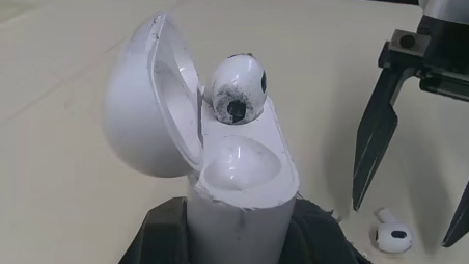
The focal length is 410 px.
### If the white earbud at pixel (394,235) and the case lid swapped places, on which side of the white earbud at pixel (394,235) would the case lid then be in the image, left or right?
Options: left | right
right

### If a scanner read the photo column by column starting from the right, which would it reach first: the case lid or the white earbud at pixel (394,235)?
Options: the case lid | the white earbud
the white earbud

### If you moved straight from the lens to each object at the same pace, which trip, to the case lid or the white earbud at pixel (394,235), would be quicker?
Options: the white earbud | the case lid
the case lid

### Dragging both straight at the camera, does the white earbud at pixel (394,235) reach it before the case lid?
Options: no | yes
no

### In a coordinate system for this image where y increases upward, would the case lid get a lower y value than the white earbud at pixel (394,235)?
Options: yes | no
no

